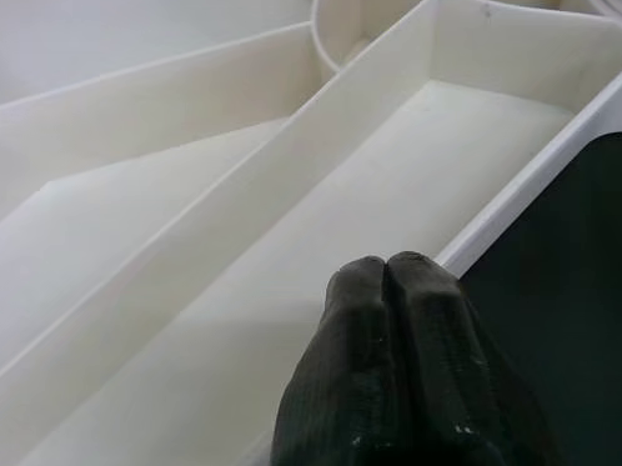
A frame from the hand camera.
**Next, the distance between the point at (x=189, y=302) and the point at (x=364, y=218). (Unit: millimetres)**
55 millimetres

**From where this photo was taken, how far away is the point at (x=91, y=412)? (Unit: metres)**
0.136 metres

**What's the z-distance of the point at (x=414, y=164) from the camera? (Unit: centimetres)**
15.7 centimetres

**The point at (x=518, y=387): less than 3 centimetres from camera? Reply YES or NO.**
NO

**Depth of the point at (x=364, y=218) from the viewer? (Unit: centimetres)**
15.1 centimetres

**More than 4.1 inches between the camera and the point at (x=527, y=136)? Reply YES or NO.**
YES

